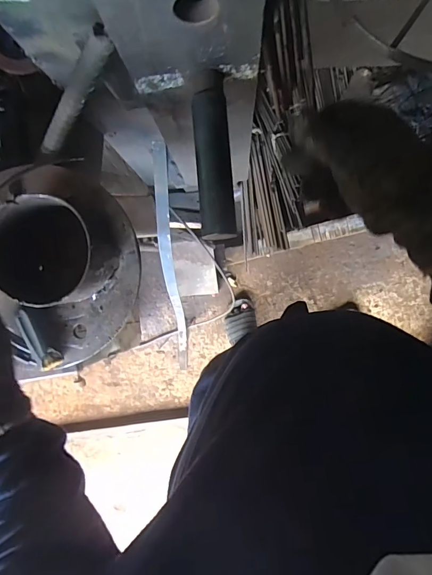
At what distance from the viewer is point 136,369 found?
131.5 cm

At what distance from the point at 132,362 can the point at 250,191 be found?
0.75 m

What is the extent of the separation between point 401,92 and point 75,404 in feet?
4.34

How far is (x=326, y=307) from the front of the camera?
4.197 feet

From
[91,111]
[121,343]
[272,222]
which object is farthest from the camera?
[121,343]

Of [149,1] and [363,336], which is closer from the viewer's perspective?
[149,1]

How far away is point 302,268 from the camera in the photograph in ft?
4.19

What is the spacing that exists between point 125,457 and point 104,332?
3.509 ft

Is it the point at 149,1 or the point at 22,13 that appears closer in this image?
the point at 149,1

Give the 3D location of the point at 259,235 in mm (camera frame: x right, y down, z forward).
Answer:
(100, -120, 874)

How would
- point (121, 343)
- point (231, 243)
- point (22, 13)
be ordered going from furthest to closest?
point (231, 243), point (121, 343), point (22, 13)

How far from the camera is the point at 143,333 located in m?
1.31

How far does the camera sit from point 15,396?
0.28 metres

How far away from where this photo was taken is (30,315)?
0.43 m

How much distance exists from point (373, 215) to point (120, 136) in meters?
0.52

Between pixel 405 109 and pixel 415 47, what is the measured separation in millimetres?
116

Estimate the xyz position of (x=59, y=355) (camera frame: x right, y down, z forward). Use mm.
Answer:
(-183, 79, 446)

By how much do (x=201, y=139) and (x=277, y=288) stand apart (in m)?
0.96

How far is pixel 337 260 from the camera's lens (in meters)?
1.26

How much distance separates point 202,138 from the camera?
360mm

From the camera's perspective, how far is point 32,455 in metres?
0.29

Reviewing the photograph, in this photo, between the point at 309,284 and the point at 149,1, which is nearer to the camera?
the point at 149,1

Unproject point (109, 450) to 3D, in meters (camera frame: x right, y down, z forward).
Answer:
(-0.377, 0.579, 1.346)
